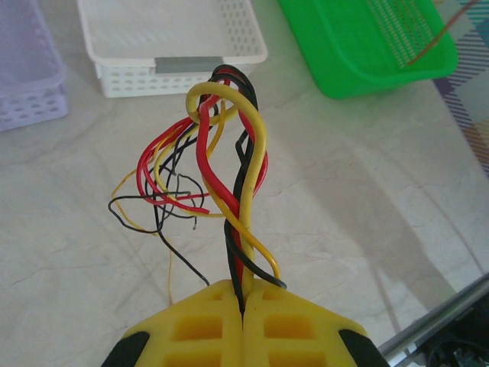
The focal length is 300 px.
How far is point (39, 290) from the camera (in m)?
0.29
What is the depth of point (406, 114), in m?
0.56
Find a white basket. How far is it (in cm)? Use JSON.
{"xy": [150, 47], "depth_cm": 41.8}
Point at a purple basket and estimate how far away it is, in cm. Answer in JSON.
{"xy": [33, 95], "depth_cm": 29.1}
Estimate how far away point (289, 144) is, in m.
0.45
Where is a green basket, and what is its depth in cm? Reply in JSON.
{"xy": [359, 45], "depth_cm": 57.3}
